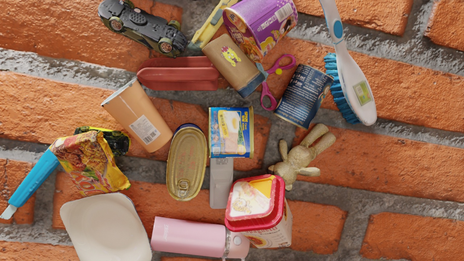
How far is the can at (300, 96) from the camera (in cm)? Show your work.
Edge pixels: (318, 69), (290, 122)
True span: about 11.5 cm
Span in the image = sqrt((318 - 290)^2 + (122 - 69)^2) = 60 px
Focal length: about 330 px
Depth = focal length * true span / span in the image = 330 * 11.5 / 60 = 63.2 cm
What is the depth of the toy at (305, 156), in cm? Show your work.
Edge pixels: (268, 172), (336, 138)
True span: about 15.4 cm
Span in the image = sqrt((336 - 268)^2 + (172 - 138)^2) = 76 px
Depth = focal length * true span / span in the image = 330 * 15.4 / 76 = 66.9 cm
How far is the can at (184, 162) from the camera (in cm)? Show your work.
Edge pixels: (193, 123), (179, 200)
True span: about 15.3 cm
Span in the image = sqrt((193 - 179)^2 + (200 - 123)^2) = 78 px
Depth = focal length * true span / span in the image = 330 * 15.3 / 78 = 64.7 cm
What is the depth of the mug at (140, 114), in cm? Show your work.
Edge pixels: (118, 89), (161, 147)
True span: about 13.2 cm
Span in the image = sqrt((161 - 118)^2 + (147 - 89)^2) = 72 px
Depth = focal length * true span / span in the image = 330 * 13.2 / 72 = 60.5 cm
